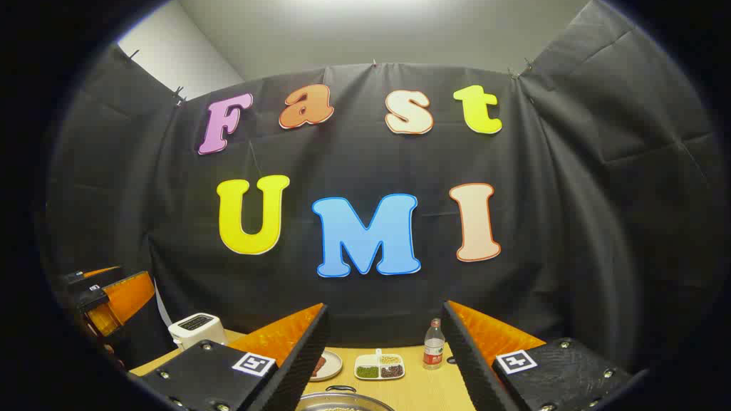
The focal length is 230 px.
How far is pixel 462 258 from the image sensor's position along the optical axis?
2.293ft

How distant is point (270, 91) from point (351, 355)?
48.33 inches

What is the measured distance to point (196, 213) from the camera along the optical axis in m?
0.753

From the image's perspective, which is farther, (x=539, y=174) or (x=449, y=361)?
(x=539, y=174)

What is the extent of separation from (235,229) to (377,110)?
72.3cm

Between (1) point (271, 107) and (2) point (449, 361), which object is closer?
(2) point (449, 361)

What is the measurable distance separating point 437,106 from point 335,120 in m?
0.391

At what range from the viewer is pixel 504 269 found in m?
0.680

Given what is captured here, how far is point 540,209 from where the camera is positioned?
654 mm

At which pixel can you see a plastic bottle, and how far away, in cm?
(432, 345), 52.4 cm

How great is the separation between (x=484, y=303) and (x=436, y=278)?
0.232 metres

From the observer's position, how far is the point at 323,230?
0.741m

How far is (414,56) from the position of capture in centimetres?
163.6

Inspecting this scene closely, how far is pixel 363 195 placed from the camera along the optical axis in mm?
748

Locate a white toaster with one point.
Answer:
[196,328]

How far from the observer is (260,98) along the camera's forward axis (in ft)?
2.664

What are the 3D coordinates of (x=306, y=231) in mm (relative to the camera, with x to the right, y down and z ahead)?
(-199, 99, 744)

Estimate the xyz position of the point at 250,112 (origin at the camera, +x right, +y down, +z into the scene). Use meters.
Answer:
(-0.495, -0.448, 0.804)

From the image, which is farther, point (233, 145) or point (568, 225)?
point (233, 145)
